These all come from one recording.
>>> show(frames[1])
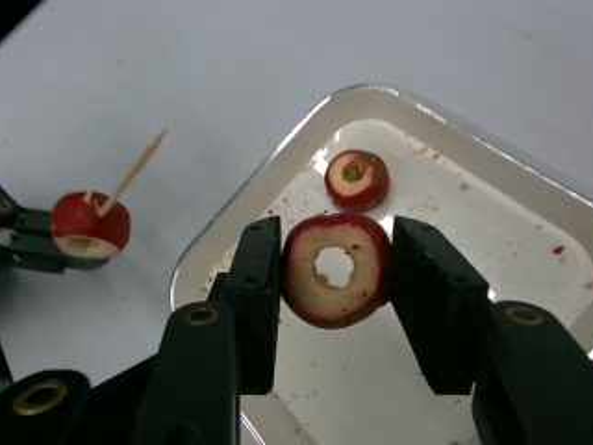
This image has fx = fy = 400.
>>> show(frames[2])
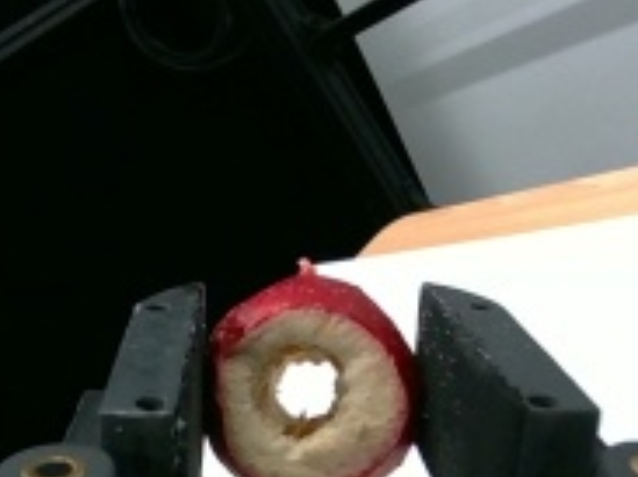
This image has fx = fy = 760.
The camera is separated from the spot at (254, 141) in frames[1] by 0.232 m.
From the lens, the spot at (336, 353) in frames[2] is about 0.090 m away.
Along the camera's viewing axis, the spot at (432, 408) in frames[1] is 0.153 m out.
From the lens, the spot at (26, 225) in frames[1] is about 0.190 m away.
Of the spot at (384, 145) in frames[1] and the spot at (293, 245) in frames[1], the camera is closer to the spot at (293, 245) in frames[1].
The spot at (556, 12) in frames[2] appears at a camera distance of 1.598 m.
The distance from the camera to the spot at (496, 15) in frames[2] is 1.663 m.
